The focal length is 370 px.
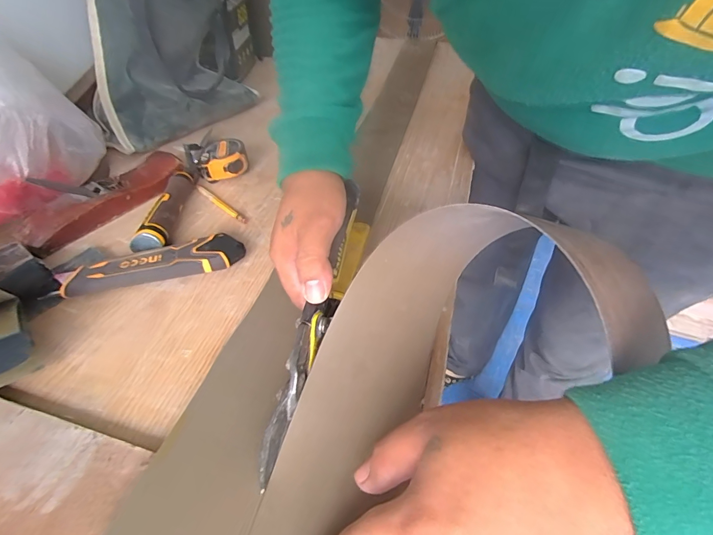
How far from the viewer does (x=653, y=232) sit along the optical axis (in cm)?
38.3

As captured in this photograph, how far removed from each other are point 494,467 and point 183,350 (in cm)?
26.1

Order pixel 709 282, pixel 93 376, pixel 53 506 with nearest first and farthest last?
pixel 53 506 < pixel 93 376 < pixel 709 282

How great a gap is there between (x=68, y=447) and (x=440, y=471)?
0.819 ft

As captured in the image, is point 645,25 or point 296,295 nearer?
point 645,25

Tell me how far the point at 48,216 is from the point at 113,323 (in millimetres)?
162

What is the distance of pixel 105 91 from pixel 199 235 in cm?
25.7

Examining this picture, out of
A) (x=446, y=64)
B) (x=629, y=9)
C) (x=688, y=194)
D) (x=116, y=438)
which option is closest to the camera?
(x=629, y=9)

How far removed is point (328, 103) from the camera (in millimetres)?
307

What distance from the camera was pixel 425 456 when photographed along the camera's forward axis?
18.3 cm

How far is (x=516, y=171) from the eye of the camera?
0.474 meters

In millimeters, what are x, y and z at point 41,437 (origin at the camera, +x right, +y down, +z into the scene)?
(-219, 118, 257)

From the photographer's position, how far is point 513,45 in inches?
8.57

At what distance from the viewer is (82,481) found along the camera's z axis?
9.45 inches

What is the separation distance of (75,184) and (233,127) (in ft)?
0.869

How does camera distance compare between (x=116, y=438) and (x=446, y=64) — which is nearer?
(x=116, y=438)

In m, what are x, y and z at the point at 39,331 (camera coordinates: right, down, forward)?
(-0.283, 0.057, 0.328)

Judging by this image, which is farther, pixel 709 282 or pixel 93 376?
pixel 709 282

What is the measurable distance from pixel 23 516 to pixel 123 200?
0.327 m

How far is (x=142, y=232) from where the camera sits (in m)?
0.377

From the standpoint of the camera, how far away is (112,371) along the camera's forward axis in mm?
305

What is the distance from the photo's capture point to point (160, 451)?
249 mm

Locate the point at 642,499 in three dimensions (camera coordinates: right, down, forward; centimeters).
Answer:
(10.6, 8.6, 14.3)
